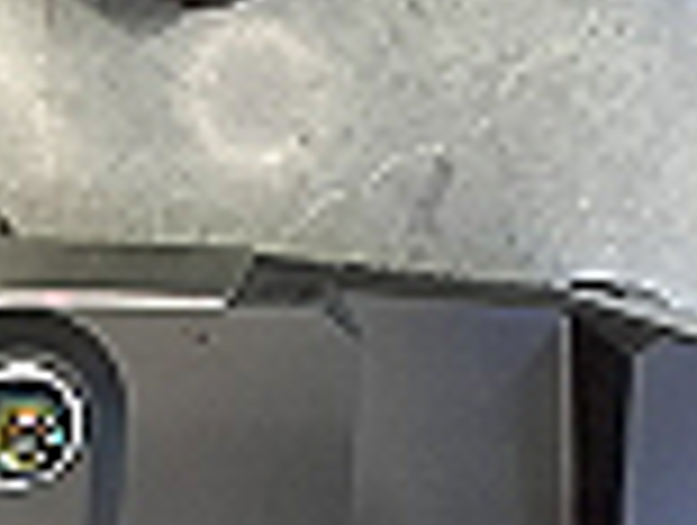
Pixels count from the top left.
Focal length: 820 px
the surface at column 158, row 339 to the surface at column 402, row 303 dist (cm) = 18
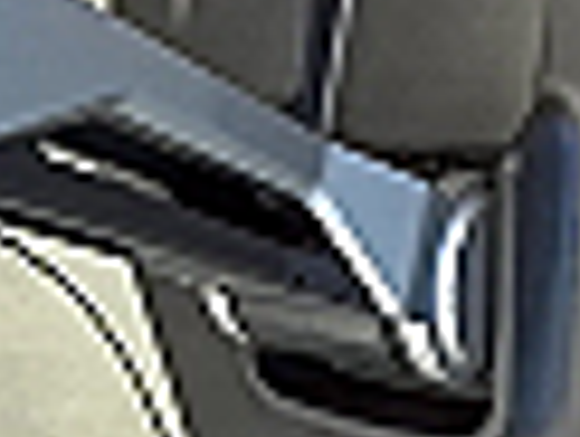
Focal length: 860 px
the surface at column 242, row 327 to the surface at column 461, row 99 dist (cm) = 21
